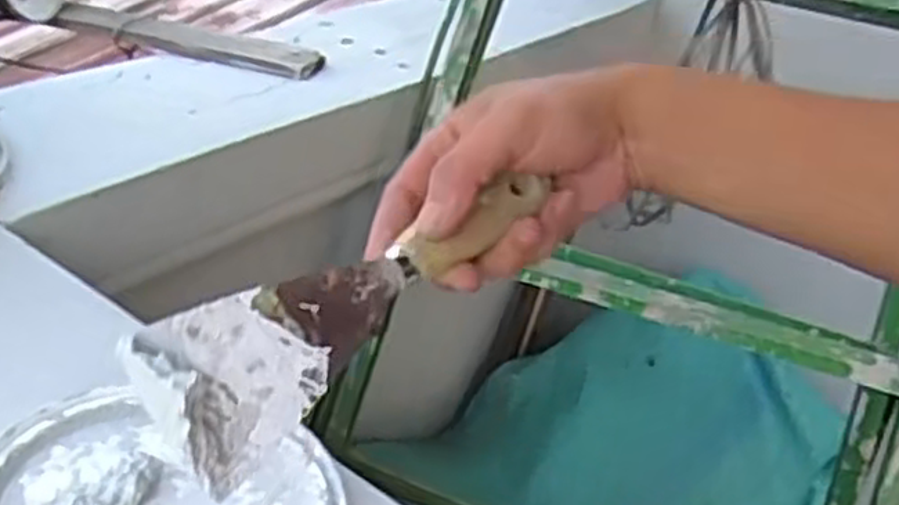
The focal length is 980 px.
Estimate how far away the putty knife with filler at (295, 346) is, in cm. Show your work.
Endpoints: (202, 487), (540, 176)
Real span ≈ 18.8 cm
Apparent span = √((540 - 202)² + (487 - 176)²) = 459 px
Distance from the camera = focal length × real span / apparent span = 980 × 18.8 / 459 = 40.1 cm
